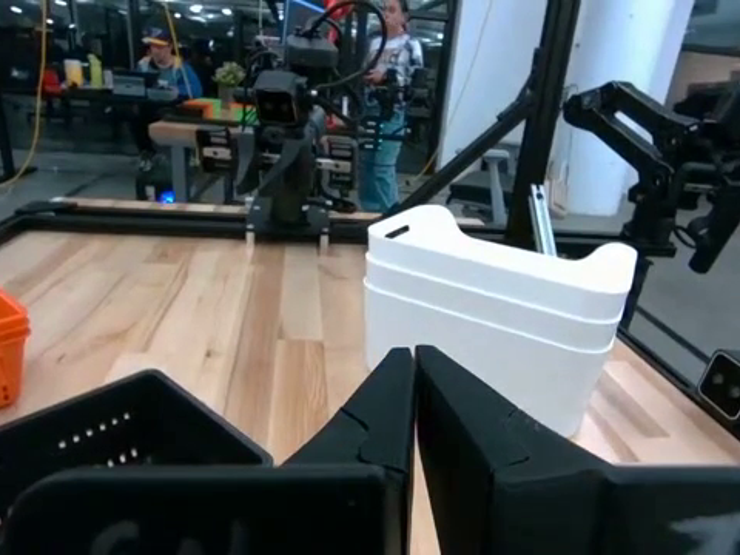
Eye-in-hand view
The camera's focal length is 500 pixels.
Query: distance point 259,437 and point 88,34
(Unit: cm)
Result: They're about 394.1 cm apart.
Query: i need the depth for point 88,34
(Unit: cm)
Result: The camera is 336.0 cm from point 88,34.
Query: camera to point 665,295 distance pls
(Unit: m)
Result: Roughly 2.478 m from the viewpoint.
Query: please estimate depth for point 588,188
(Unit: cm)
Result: Somewhere near 310.6 cm.
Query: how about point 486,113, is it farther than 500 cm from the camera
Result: No.
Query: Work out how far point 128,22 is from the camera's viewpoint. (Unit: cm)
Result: Its depth is about 335.1 cm.
